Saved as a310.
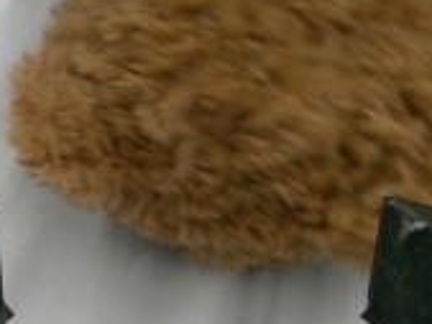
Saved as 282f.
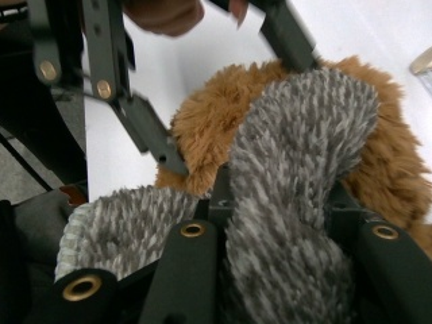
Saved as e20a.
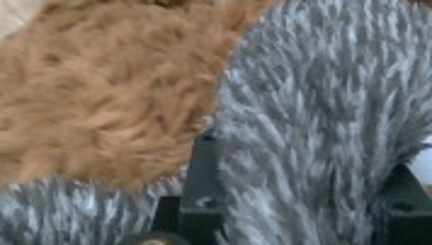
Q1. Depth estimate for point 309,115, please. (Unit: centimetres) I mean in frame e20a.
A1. 8.5 cm

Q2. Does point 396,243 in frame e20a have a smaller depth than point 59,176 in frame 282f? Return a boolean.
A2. true

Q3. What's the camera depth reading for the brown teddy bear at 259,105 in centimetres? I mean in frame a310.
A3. 14.5 cm

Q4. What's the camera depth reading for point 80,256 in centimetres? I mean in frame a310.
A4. 20.5 cm

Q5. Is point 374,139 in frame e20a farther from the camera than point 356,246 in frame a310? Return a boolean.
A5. false

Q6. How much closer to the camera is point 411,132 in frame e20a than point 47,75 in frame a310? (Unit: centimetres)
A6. 7.3 cm

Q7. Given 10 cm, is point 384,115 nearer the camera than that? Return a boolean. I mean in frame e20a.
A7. true

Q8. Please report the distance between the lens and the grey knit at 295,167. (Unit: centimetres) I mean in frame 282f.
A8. 8.0 cm

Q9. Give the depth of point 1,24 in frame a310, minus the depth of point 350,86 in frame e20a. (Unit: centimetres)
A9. 19.7 cm

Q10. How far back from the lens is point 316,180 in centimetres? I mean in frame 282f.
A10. 7.8 cm

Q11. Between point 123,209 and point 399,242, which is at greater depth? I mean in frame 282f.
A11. point 123,209

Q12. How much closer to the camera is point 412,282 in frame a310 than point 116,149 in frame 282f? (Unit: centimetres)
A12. 17.2 cm

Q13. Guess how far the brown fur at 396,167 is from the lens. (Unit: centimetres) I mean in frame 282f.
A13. 10.6 cm

